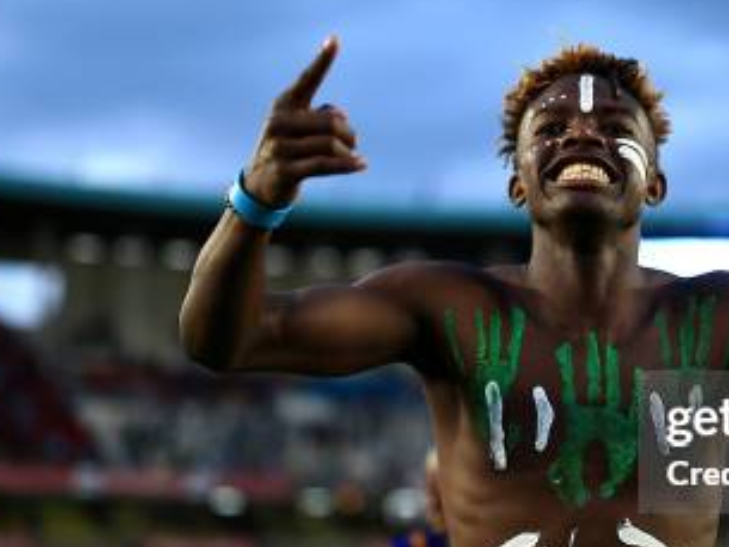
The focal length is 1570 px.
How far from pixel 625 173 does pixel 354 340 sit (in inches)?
27.2

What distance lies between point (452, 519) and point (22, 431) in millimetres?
37125

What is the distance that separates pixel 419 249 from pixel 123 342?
9447 millimetres

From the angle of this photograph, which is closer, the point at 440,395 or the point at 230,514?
the point at 440,395

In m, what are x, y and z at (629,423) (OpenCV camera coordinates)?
(0.56, 0.32, 3.27)

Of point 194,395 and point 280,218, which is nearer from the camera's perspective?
point 280,218

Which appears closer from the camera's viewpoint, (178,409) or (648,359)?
(648,359)

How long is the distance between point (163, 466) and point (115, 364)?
5.52 m

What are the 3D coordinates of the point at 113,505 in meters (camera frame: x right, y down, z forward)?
(-6.02, 5.59, 38.62)

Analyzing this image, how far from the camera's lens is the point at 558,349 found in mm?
3339

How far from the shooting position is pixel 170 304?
160 feet

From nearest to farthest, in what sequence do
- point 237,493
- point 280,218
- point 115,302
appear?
point 280,218
point 237,493
point 115,302

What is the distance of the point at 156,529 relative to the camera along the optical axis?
38553 mm

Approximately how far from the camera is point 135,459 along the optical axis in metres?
40.4

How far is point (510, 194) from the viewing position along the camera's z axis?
369 cm

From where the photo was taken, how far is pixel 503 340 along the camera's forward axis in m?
3.36

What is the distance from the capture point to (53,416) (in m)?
40.8

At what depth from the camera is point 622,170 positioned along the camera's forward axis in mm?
3357

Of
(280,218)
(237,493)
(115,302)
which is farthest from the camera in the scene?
(115,302)

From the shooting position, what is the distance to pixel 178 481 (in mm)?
38764

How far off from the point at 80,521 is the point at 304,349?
117 ft

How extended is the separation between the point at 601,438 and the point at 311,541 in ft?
119

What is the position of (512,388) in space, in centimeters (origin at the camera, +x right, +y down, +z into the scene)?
(31, 24, 330)
